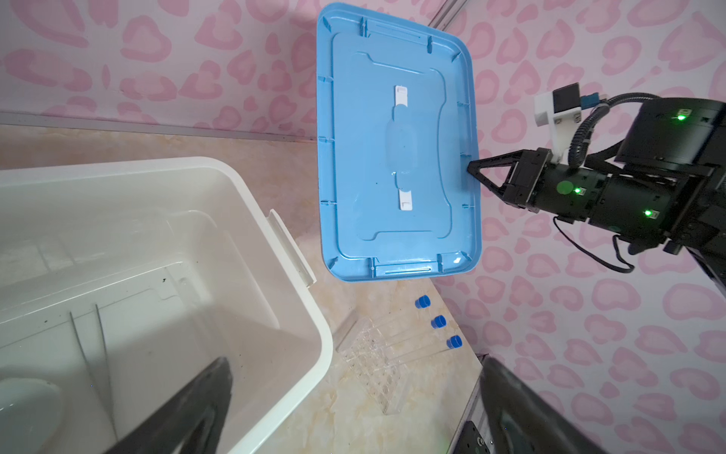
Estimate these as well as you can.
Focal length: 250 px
[INFO] measured depth of the spot at (475,432) (centimeters): 51.8
[INFO] the spot at (325,159) distance to camera (centimeters): 31.3
[INFO] the spot at (381,86) range from camera (centimeters): 35.4
[INFO] measured depth of the spot at (545,207) (centimeters): 31.1
